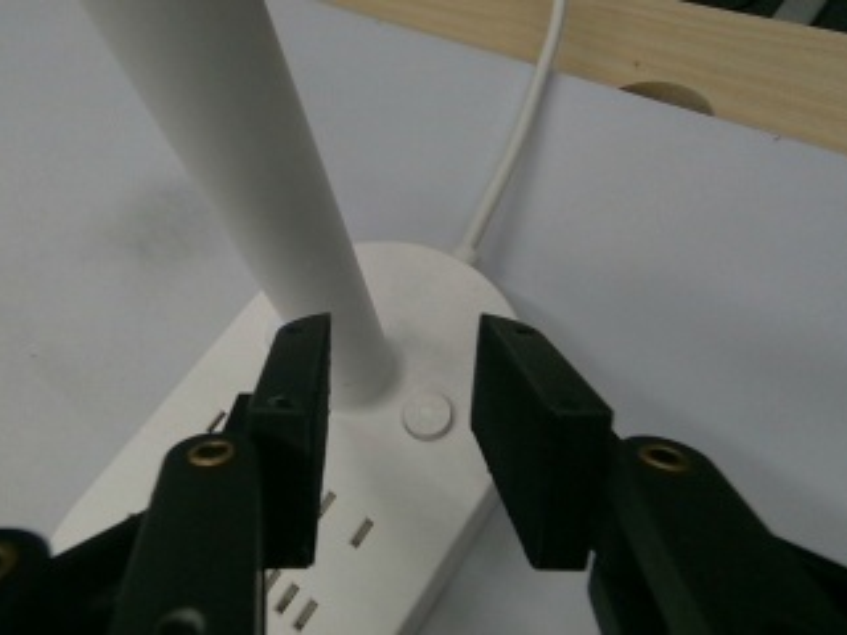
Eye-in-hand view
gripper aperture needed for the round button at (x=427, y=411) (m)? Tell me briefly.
Maybe 0.013 metres.

